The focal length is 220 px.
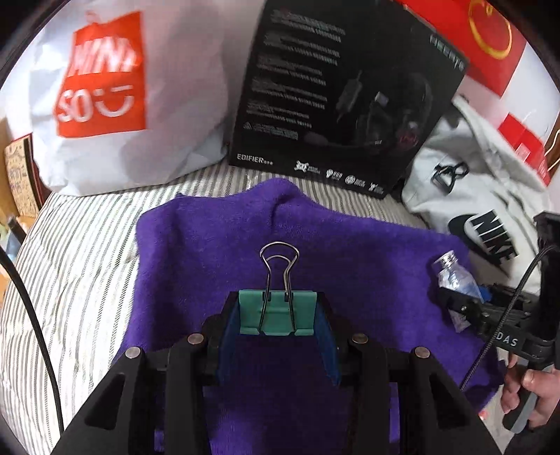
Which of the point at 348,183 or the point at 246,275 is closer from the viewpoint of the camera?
the point at 246,275

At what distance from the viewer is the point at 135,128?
105 mm

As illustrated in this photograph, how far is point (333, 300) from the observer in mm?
154

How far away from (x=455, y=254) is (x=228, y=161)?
0.958ft

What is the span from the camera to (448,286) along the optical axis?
0.16 metres

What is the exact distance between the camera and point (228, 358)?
7.8 centimetres

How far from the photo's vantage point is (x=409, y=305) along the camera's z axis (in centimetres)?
16.8

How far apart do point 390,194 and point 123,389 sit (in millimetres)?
347

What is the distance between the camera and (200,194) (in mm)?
190

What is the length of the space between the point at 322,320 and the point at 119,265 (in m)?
0.15

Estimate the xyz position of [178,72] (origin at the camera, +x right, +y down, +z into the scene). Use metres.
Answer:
(-0.061, -0.106, 0.091)

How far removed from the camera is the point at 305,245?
0.535 feet

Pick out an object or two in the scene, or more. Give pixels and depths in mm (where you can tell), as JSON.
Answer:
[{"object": "orange logo", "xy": [105, 91]}, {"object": "tall black cardboard headset box", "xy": [336, 91], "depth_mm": 151}, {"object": "grey-and-white striped bedding", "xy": [81, 252]}]

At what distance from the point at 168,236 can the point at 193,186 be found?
0.294 ft

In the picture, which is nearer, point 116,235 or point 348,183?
point 116,235

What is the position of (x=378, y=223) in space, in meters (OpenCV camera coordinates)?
(0.088, -0.017, 0.172)

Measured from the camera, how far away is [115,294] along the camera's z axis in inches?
4.69

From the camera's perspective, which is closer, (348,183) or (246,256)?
(246,256)
